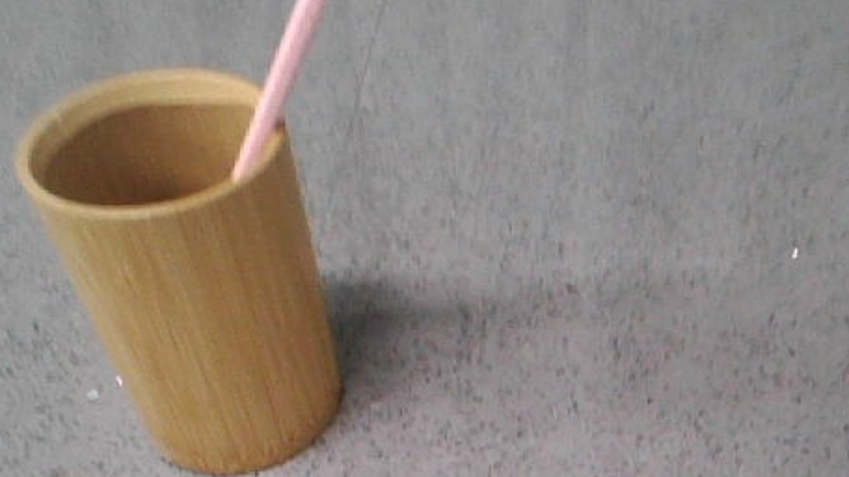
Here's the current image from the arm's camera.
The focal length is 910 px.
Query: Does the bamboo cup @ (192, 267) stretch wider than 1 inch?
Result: yes
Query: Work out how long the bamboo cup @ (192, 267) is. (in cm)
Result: My estimate is 15 centimeters.
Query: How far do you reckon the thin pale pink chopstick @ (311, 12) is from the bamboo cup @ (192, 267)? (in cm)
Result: 8 centimeters
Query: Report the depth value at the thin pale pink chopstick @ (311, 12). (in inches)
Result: Estimated at 10 inches.
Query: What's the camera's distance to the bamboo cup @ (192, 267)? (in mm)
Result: Its depth is about 281 millimeters.
